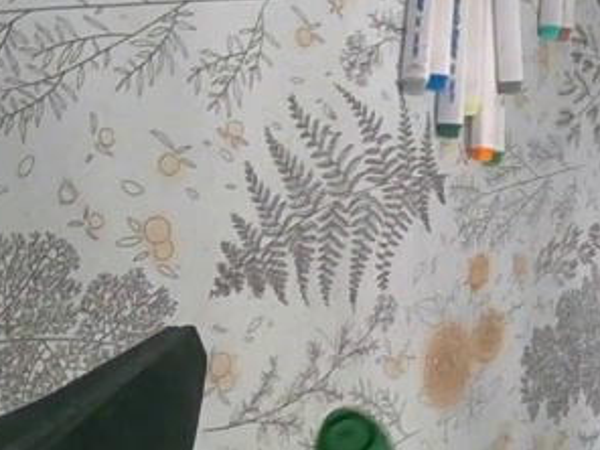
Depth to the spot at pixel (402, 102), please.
421 millimetres
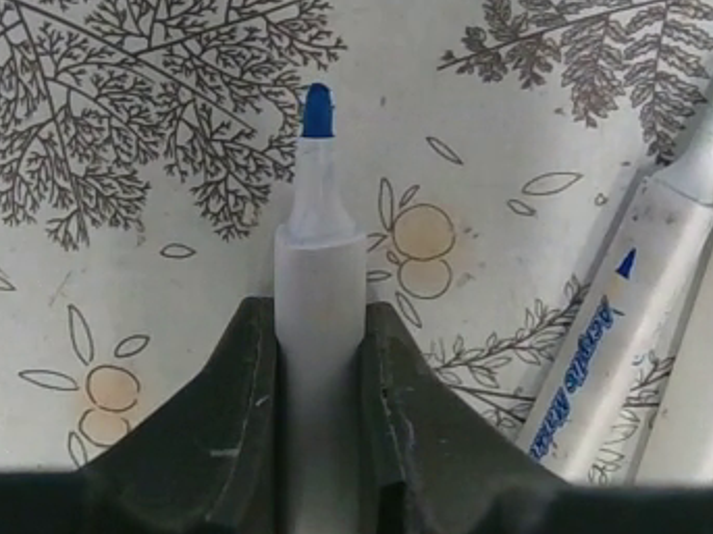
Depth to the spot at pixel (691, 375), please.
144 millimetres
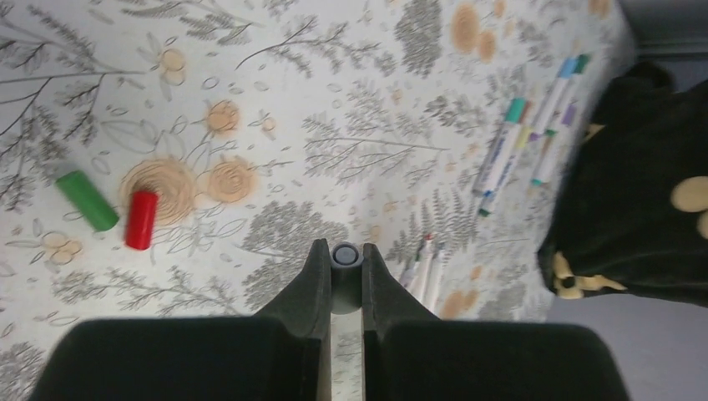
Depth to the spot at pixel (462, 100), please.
351 millimetres
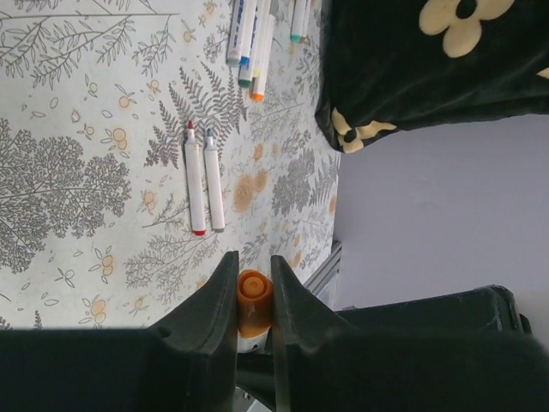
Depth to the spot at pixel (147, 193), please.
302 millimetres
